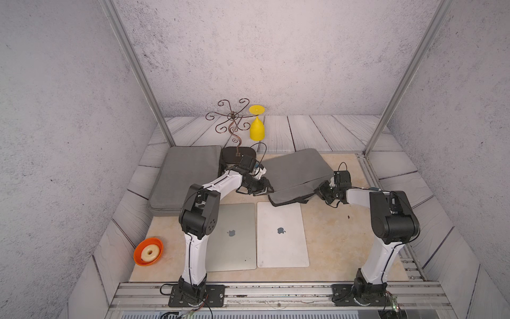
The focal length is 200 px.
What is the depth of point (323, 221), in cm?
94.7
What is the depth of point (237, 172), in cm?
73.8
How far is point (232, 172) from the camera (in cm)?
73.7
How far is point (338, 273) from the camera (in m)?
0.801
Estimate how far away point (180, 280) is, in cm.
64.5
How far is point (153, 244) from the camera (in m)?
0.840
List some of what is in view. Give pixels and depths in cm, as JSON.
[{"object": "silver apple laptop", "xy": [241, 236], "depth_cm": 88.6}, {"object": "white laptop yellow logo", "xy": [281, 241], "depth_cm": 87.0}, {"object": "copper wire stand dark base", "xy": [237, 155], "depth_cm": 118.8}, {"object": "orange round object", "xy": [148, 251], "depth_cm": 82.0}, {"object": "white ring in dish", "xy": [147, 257], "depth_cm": 80.9}]
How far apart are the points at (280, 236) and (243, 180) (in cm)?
33.1
